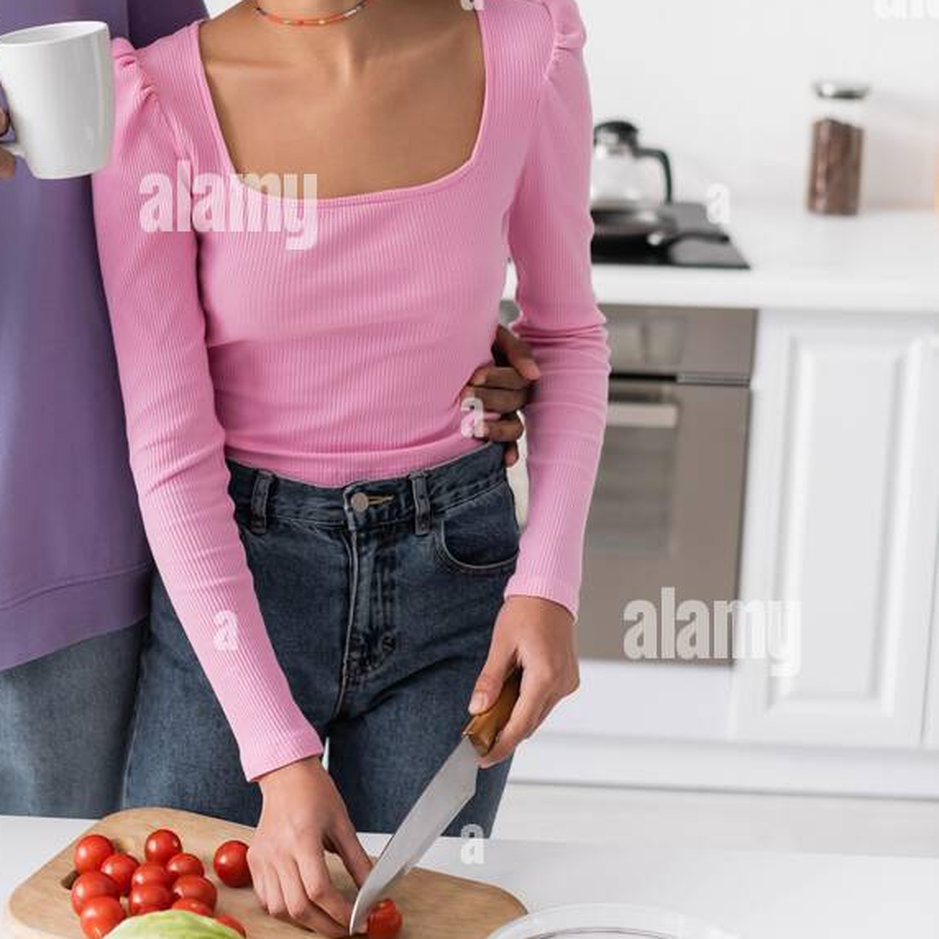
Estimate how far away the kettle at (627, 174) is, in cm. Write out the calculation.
Edge pixels: (624, 120), (624, 217)
Real size ~ 15.7 cm
Apparent size = 217 - 120 = 97 px
Focal length ~ 2040 px
Distance = focal length * real size / apparent size = 2040 * 15.7 / 97 = 330.2 cm
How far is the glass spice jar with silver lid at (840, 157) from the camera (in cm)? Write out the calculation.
Edge pixels: (841, 81), (831, 218)
Real size ~ 22.5 cm
Apparent size = sqrt((841 - 831)**2 + (218 - 81)**2) = 137 px
Distance = focal length * real size / apparent size = 2040 * 22.5 / 137 = 335.0 cm
